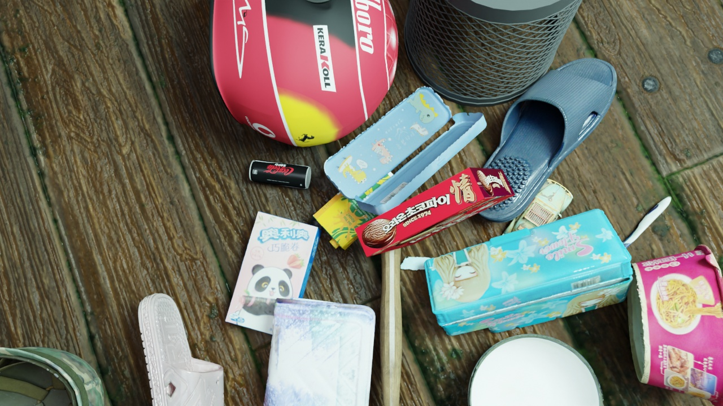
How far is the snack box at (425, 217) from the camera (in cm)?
61.7
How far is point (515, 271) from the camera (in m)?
0.598
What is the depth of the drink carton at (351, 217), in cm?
70.0
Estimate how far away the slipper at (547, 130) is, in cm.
66.5
